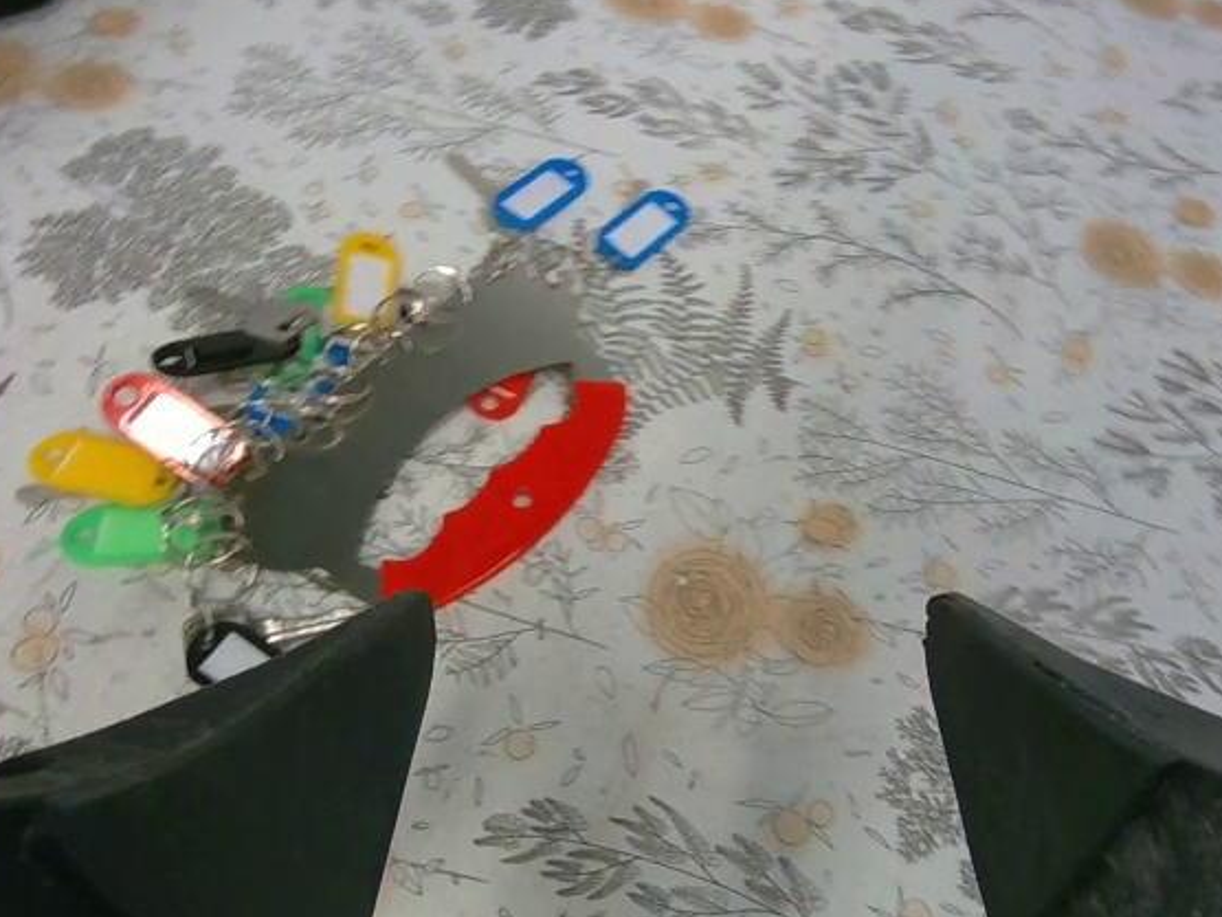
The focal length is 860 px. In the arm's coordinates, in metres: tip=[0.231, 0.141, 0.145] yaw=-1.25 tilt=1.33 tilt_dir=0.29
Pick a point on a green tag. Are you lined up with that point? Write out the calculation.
Green tag: at (106, 537)
Spot straight below the gripper: (634, 757)
Gap right in the image ≈ -0.173 m
Gap up in the image ≈ 0.064 m
Image right, in the arm's axes = (cos(yaw), sin(yaw)) = (cos(-1.25), sin(-1.25)) = (0.315, -0.949)
Image up, in the arm's axes = (-sin(yaw), cos(yaw)) = (0.949, 0.315)
Move = gap right × image right + gap up × image up = -0.173 × (0.315, -0.949) + 0.064 × (0.949, 0.315) = (0.006, 0.184) m
Target = tip + move = (0.231, 0.141) + (0.006, 0.184) = (0.237, 0.325) m
Distance to move = √(0.006² + 0.184²) = 0.184 m
Lined up (within 0.02 m)? 0.184 ≥ 0.02, so no
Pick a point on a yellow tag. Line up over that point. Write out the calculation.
Yellow tag: at (75, 460)
Spot straight below the gripper: (634, 757)
Gap right in the image ≈ -0.190 m
Gap up in the image ≈ 0.091 m
Image right, in the arm's axes = (cos(yaw), sin(yaw)) = (cos(-1.25), sin(-1.25)) = (0.315, -0.949)
Image up, in the arm's axes = (-sin(yaw), cos(yaw)) = (0.949, 0.315)
Move = gap right × image right + gap up × image up = -0.190 × (0.315, -0.949) + 0.091 × (0.949, 0.315) = (0.027, 0.209) m
Target = tip + move = (0.231, 0.141) + (0.027, 0.209) = (0.258, 0.350) m
Distance to move = √(0.027² + 0.209²) = 0.211 m
Lined up already (within 0.02 m)? 0.211 ≥ 0.02, so no
